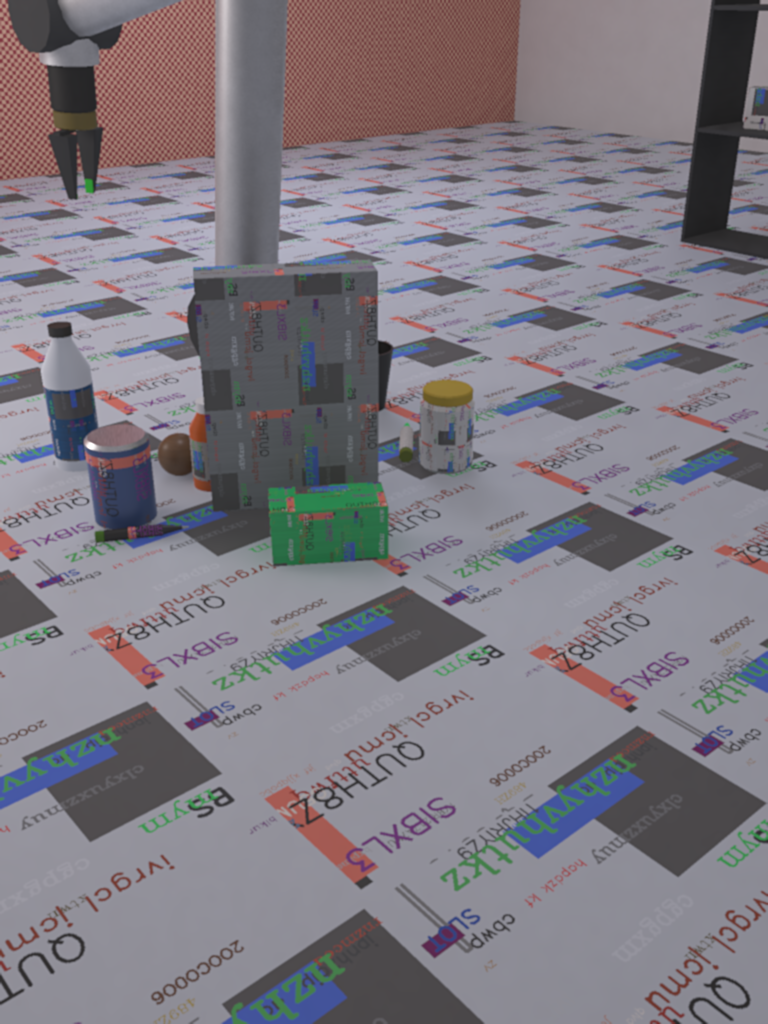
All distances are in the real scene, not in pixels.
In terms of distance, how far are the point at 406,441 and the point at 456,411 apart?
11.8 cm

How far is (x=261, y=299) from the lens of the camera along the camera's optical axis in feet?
3.835

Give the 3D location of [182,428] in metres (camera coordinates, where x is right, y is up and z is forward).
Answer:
(-0.294, 0.122, 1.516)

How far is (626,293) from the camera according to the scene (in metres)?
2.159

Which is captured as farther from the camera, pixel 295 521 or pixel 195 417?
pixel 195 417

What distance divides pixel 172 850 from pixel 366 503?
0.473 metres

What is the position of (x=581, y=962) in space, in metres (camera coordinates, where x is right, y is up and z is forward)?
(0.132, -0.301, 0.694)

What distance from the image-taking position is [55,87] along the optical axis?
151.4 cm

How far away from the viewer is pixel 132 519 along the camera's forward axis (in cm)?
122.6

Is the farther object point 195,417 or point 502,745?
point 195,417

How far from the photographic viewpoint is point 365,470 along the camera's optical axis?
1.288 meters

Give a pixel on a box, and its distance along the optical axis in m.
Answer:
[328, 523], 1.144 m

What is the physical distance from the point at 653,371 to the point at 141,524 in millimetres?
924

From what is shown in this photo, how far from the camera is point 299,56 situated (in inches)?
154.05

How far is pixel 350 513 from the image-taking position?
1.142 meters

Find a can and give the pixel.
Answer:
[121, 476]

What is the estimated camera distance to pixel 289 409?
1.234 metres

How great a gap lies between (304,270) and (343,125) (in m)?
3.233

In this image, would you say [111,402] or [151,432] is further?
[111,402]
